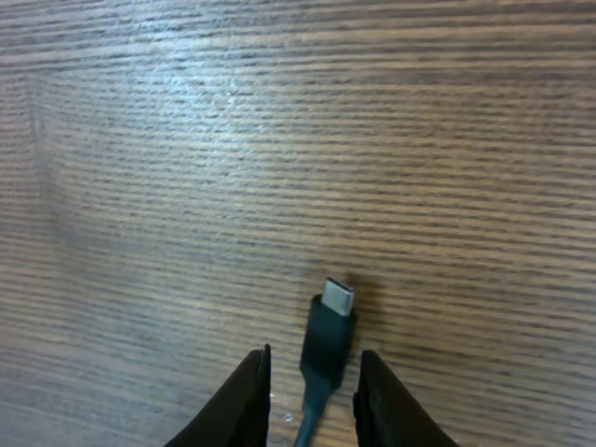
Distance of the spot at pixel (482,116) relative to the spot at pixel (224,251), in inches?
2.9 in
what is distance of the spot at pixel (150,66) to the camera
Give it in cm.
10.5 cm
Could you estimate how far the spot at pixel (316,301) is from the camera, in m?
0.101 m
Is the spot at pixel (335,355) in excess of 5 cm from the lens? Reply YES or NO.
YES
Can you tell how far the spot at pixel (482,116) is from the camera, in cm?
8.5 cm
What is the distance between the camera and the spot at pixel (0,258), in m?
0.138 m
